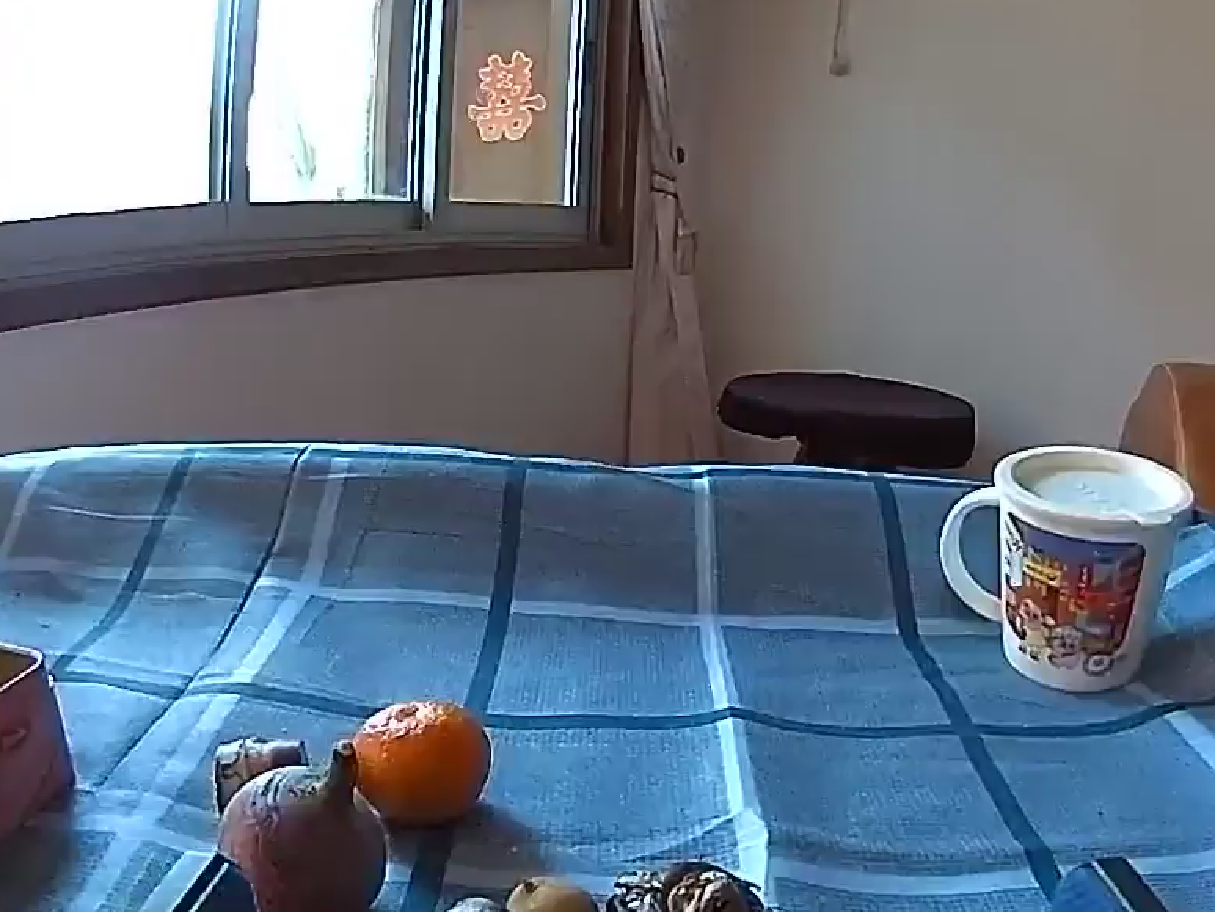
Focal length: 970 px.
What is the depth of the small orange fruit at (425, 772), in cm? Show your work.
Physical span ≈ 4.1 cm
Opposite edges: (415, 702), (433, 823)
Span in pixels = √((433 - 415)² + (823 - 702)²) = 122 px
Depth = focal length · physical span / span in pixels = 970 · 4.1 / 122 = 32.6 cm
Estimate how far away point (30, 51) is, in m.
1.06
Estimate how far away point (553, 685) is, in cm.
42.0
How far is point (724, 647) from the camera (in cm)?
46.1
